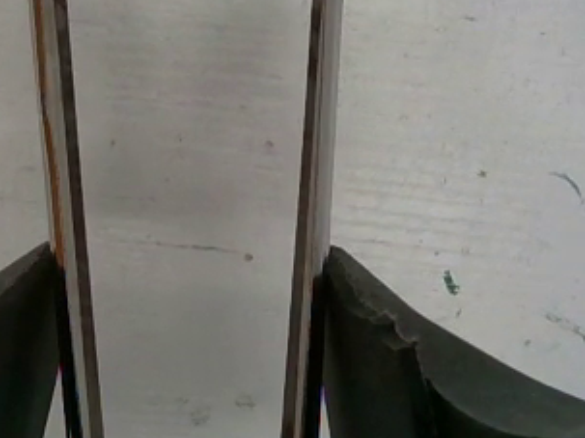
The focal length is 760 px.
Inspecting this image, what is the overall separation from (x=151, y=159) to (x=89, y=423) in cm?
8.9

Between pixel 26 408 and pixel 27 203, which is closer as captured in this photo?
pixel 26 408

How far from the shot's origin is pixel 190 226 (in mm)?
224

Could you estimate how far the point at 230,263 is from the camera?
0.750 ft

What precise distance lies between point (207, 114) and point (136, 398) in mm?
93

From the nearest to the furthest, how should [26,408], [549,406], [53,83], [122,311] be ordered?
[549,406] < [26,408] < [53,83] < [122,311]

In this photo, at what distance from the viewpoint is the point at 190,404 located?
0.241m

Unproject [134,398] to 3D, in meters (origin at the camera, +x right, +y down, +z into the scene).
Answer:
(-0.050, 0.057, 0.239)

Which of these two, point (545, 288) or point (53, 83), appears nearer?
point (53, 83)

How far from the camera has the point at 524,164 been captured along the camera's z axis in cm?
22.8

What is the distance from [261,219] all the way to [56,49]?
0.077m

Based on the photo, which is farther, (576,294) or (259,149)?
(576,294)

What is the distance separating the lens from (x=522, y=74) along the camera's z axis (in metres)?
0.220

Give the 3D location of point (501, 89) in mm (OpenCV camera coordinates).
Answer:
(59, -37, 221)

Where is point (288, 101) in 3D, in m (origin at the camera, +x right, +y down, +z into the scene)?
(-0.001, -0.034, 0.216)

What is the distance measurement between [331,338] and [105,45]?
116 mm

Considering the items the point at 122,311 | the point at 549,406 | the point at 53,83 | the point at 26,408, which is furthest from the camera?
the point at 122,311

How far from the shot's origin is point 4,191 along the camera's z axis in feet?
0.708

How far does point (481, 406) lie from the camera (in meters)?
0.077

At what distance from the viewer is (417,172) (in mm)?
226

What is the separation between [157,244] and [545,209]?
0.381 ft

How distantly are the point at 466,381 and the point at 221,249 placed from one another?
146 mm

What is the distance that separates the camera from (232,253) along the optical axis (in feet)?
0.747
